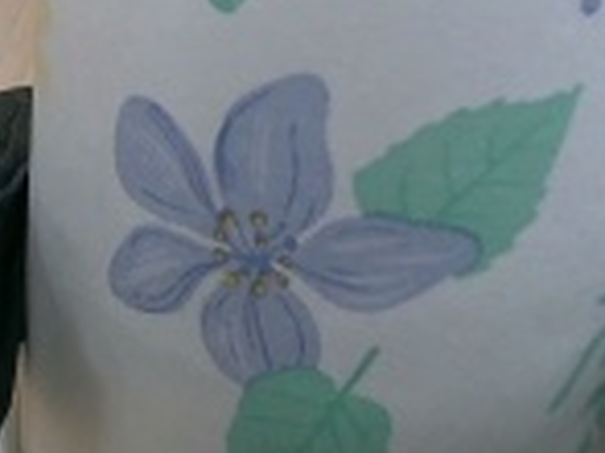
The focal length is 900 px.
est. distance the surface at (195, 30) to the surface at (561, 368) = 4.1 cm.
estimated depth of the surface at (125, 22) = 6.5 cm.
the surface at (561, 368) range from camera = 7.6 cm.
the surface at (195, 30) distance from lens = 6.2 cm.
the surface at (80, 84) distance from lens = 7.0 cm.
